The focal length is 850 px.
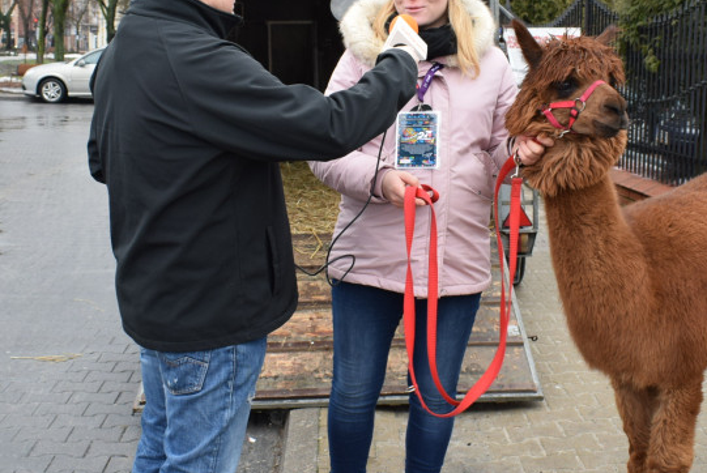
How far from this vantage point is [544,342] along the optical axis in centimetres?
556

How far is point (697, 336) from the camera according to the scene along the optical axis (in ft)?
9.21

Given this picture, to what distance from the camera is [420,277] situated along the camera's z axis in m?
2.88

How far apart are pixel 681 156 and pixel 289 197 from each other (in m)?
4.46

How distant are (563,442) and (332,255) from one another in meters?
1.77

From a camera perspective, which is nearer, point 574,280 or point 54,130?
point 574,280

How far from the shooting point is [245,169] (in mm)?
2349

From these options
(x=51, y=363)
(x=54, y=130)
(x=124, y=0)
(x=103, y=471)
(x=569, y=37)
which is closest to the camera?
(x=569, y=37)

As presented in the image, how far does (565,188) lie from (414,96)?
0.58m

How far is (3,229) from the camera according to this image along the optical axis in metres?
8.97

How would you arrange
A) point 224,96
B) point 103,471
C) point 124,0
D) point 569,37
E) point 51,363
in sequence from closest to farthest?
1. point 224,96
2. point 569,37
3. point 103,471
4. point 51,363
5. point 124,0

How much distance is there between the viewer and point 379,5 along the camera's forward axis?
9.60 ft

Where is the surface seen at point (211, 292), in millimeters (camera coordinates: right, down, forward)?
(-382, 147, 2327)

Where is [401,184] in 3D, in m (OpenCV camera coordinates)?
(0.16, -0.17, 2.70)

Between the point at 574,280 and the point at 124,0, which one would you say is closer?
the point at 574,280

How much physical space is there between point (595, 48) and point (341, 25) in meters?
0.96

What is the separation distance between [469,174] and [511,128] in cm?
31

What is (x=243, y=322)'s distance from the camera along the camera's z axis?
7.79ft

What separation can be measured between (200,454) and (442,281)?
97 centimetres

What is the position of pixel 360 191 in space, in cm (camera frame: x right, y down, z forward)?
(2, -15, 281)

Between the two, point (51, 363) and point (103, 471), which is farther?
point (51, 363)

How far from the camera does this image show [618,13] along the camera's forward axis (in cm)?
1063

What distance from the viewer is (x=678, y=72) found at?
28.8 feet
